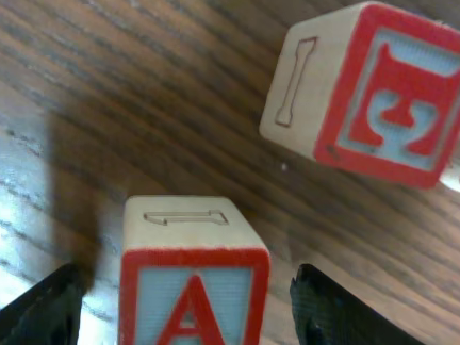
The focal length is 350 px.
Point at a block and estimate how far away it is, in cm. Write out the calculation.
Location: (195, 264)
Edge pixels: (121, 273), (267, 277)
Apparent size = sqrt((267 - 121)**2 + (277 - 273)**2) = 146 px
Real size ~ 2.8 cm
Distance from the camera = focal length * real size / apparent size = 350 * 2.8 / 146 = 6.7 cm
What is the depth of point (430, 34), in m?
0.062
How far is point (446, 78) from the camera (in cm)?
6.4
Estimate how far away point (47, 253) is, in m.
0.093
